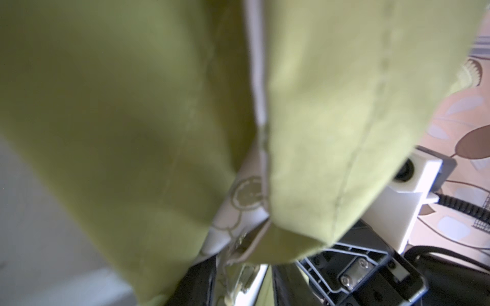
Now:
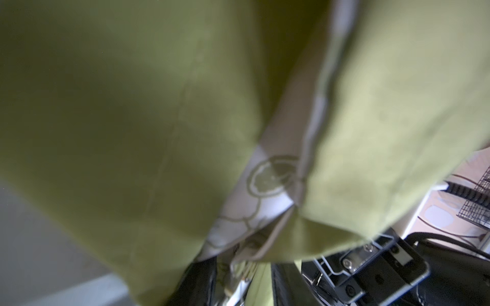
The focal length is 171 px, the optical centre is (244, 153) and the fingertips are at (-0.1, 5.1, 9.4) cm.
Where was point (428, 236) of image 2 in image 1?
[430, 250]
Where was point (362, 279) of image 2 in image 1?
[361, 297]
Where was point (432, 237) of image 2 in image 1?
[434, 250]
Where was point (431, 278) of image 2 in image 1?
[434, 293]
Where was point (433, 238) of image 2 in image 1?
[435, 252]
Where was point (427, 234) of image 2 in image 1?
[428, 248]
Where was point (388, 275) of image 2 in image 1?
[386, 291]
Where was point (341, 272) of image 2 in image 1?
[339, 290]
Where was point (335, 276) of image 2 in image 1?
[334, 294]
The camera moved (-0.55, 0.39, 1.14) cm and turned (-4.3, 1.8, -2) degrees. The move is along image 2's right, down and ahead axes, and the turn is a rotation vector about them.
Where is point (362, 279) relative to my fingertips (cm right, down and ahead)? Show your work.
In image 1: (361, 297)
Lens distortion: small, but non-square pixels can throw off triangulation
Estimated depth ≈ 15.5 cm
Right of the camera ≈ 10.7 cm
Down from the camera ≈ 10.8 cm
Offset = (right, down, depth) − fingertips = (10.7, 10.8, 15.5) − (-0.1, 5.1, 9.4) = (10.8, 5.7, 6.1) cm
Would closing now pinch that exact spot? no
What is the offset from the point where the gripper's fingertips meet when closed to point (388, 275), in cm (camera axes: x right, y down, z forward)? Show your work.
In image 1: (386, 291)
Lens distortion: small, but non-square pixels can throw off triangulation
Estimated depth ≈ 15.0 cm
Right of the camera ≈ 12.6 cm
Down from the camera ≈ 10.1 cm
Offset = (right, down, depth) − fingertips = (12.6, 10.1, 15.0) − (-0.1, 5.1, 9.4) = (12.7, 5.0, 5.6) cm
Would closing now pinch that exact spot? no
